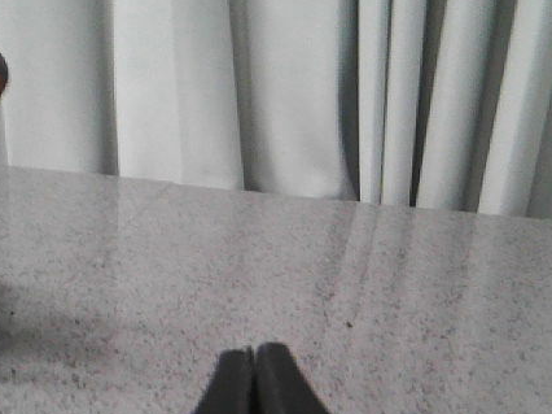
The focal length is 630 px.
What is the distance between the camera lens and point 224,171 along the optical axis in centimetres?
63.3

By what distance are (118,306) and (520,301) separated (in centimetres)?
25.6

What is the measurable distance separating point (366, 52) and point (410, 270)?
0.223m

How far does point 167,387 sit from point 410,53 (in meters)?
0.392

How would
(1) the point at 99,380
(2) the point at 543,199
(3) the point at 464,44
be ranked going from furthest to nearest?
(2) the point at 543,199, (3) the point at 464,44, (1) the point at 99,380

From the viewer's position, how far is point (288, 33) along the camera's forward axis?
0.603m

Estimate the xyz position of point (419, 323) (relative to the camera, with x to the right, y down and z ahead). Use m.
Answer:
(0.085, 0.069, 0.378)

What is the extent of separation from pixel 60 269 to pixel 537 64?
0.433 meters

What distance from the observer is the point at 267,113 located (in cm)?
63.5

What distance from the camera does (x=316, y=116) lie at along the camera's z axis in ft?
2.032

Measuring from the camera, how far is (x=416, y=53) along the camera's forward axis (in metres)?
0.574

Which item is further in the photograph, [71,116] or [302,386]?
[71,116]

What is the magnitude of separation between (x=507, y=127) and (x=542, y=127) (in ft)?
0.111

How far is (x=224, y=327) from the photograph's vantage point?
35.6cm

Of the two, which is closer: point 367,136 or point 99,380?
point 99,380

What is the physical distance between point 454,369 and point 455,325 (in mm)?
52

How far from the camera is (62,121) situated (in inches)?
25.18

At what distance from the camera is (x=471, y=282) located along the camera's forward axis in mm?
444

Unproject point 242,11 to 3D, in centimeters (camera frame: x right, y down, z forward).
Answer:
(-3.2, -18.6, 61.0)

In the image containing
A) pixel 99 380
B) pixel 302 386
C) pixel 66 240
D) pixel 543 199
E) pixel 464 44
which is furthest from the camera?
pixel 543 199

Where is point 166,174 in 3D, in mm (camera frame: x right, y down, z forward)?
(-110, -33, 636)

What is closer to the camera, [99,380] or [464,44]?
[99,380]

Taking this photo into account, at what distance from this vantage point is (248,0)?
60.6 cm
